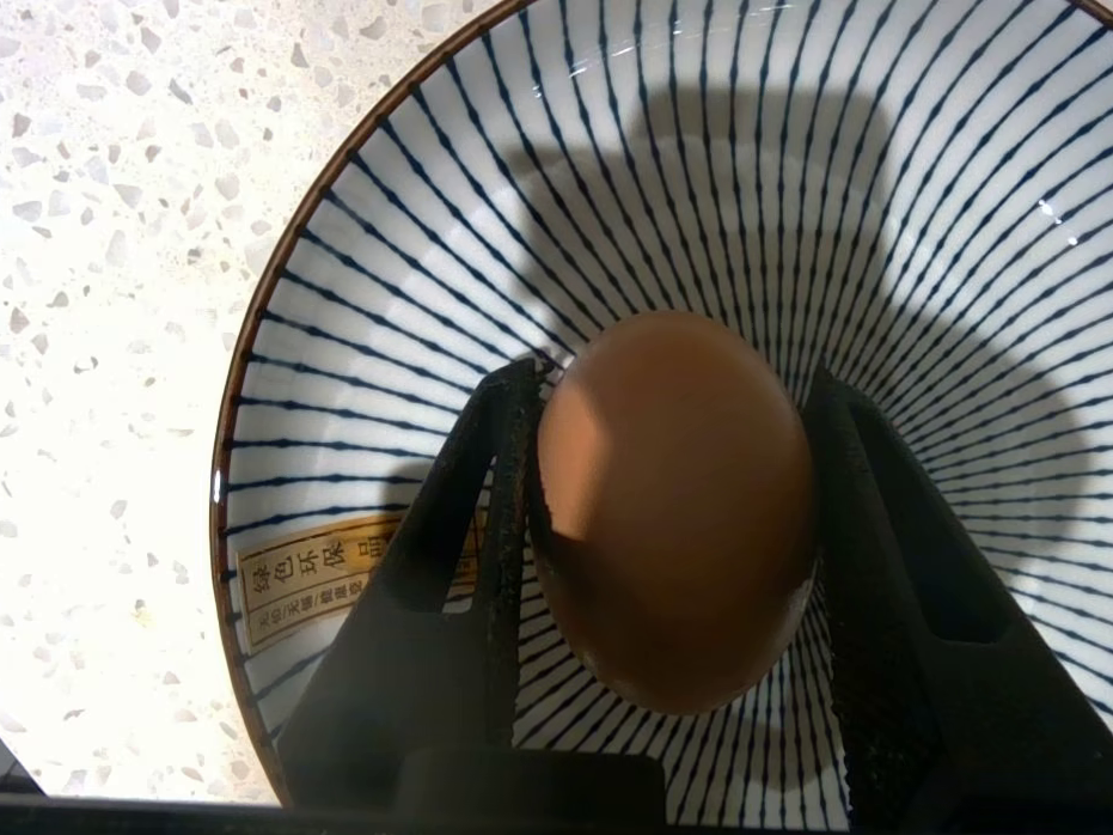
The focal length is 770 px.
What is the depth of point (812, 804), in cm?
14.8
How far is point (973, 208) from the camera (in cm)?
14.5
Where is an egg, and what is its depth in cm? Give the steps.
Position in the image: (674, 509)
Edges: (542, 513), (814, 513)
Size in the image = 814 - 542 = 272 px
Actual size ≈ 3.9 cm
Distance = focal length × actual size / size in the image = 770 × 3.9 / 272 = 11.0 cm
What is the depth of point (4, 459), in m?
0.133
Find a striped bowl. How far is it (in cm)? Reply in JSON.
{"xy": [1028, 241], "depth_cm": 14.5}
